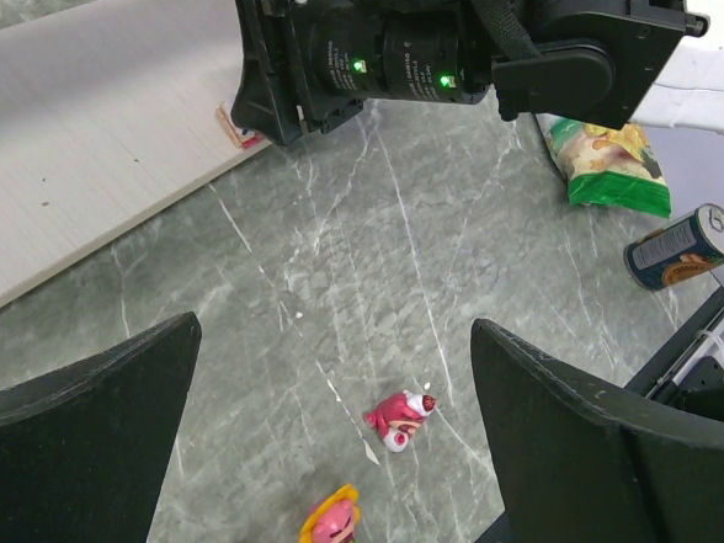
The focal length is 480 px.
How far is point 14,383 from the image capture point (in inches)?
13.71

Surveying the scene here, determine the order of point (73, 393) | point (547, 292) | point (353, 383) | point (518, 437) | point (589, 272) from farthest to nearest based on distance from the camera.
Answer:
1. point (589, 272)
2. point (547, 292)
3. point (353, 383)
4. point (518, 437)
5. point (73, 393)

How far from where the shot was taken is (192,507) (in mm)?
360

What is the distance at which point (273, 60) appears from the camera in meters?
0.309

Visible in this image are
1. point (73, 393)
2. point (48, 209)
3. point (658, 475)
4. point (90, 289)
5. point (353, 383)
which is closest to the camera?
point (658, 475)

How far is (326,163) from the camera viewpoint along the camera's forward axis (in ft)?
1.756

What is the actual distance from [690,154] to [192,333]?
810mm

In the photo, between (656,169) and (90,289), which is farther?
(656,169)

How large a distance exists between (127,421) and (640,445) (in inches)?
3.79

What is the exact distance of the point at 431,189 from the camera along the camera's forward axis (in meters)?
0.577

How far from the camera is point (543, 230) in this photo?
61.9 centimetres

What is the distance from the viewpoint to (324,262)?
485mm

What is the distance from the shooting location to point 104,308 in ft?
1.286

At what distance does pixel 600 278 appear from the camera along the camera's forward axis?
623 millimetres

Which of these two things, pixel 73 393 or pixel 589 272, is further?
pixel 589 272

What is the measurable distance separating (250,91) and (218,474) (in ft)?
0.968

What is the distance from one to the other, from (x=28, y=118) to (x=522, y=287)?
20.06 inches

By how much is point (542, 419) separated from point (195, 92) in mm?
430

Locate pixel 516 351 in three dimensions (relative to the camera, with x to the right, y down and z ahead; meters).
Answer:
(0.036, 0.019, 0.112)

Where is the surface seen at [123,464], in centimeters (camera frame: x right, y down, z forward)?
(-5.1, 4.1, 10.1)

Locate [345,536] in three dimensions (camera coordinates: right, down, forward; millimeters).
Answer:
(-12, 193, 348)

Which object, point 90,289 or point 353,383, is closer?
point 90,289

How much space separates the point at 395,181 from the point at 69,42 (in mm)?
343
